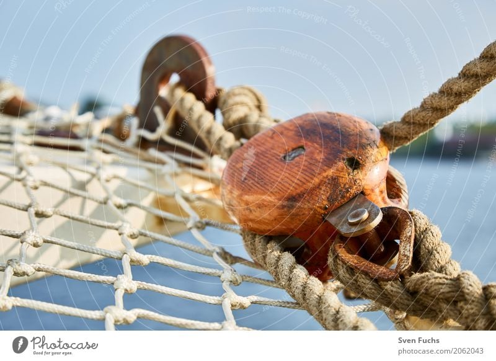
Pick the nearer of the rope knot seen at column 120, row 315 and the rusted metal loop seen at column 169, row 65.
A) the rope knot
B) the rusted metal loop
A
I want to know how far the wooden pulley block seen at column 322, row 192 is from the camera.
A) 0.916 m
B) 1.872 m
A
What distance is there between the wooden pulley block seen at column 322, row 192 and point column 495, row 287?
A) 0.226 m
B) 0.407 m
A
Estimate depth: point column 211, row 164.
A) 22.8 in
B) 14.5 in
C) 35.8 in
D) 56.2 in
D
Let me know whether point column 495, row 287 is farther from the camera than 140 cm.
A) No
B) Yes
A
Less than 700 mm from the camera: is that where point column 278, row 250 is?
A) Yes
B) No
B
